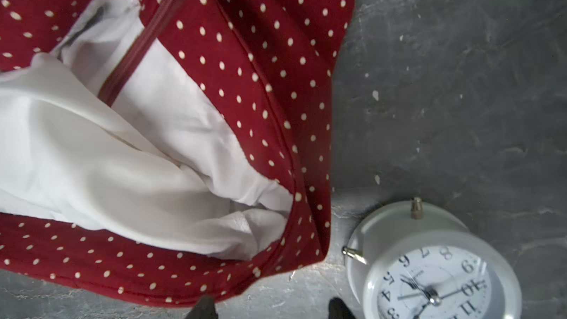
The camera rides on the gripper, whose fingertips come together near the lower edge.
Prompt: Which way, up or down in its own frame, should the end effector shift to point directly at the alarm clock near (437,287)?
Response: Shift down.

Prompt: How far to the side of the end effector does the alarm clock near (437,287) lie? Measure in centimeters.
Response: Looks like 9.7 cm right.

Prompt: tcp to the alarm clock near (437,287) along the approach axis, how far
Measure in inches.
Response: 1.4 in or so.

